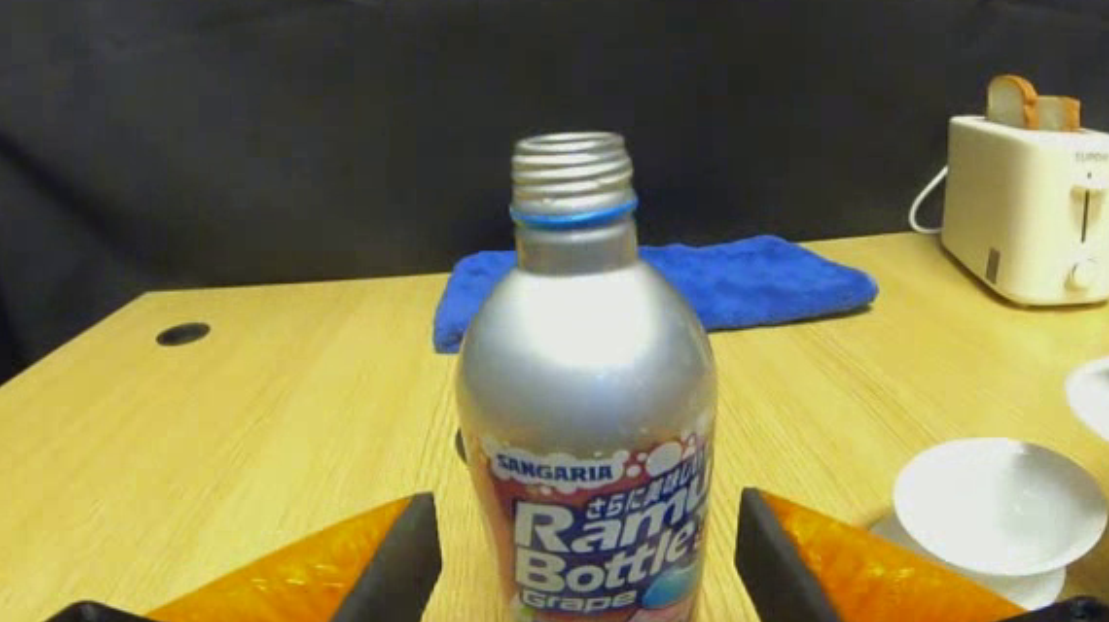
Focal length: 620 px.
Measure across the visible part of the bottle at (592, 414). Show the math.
Real span ~ 5.4 cm
Opposite edges: (460, 414), (713, 414)
Apparent span = 713 - 460 = 253 px
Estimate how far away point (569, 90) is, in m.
0.549
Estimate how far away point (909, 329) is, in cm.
41.2
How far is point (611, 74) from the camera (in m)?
0.544
